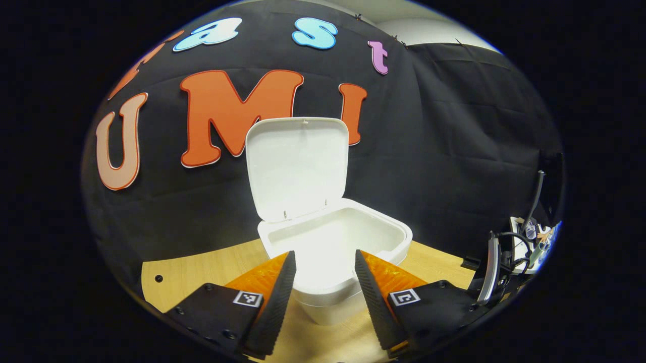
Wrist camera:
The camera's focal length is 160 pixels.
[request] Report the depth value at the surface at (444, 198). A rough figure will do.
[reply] 72cm
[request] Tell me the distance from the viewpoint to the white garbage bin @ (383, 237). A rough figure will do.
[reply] 27cm
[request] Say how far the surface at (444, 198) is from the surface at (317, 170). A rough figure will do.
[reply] 83cm
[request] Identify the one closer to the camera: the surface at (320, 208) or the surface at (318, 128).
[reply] the surface at (318, 128)
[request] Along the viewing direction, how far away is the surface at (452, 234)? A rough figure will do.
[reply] 70cm
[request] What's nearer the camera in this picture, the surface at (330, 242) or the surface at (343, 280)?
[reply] the surface at (343, 280)
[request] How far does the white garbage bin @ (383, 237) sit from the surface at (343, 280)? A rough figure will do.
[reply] 15cm
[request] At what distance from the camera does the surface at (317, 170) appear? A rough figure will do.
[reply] 31cm
